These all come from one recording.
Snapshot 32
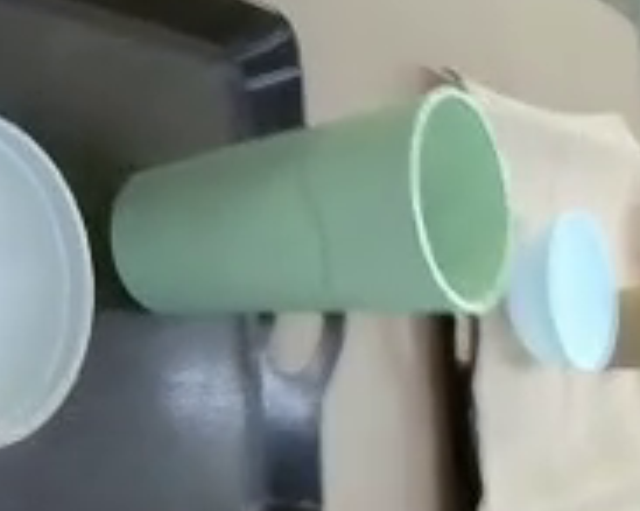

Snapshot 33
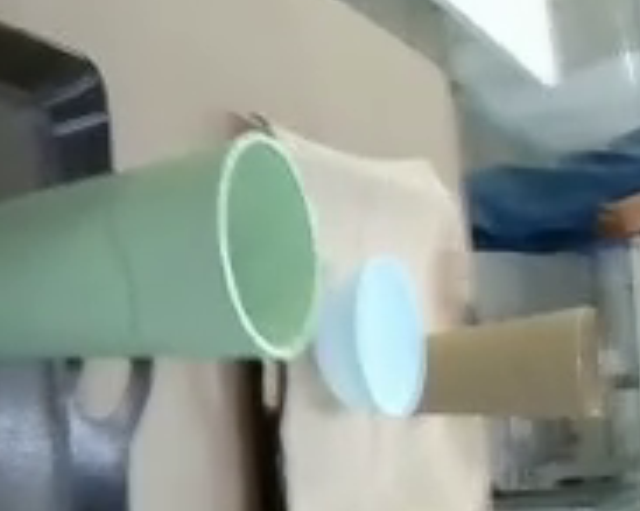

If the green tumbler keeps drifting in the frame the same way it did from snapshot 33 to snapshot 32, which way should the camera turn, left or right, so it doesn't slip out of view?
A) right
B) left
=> A)
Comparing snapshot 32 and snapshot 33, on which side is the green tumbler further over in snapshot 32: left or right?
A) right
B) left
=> A)
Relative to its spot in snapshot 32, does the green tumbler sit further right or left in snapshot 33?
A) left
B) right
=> A)
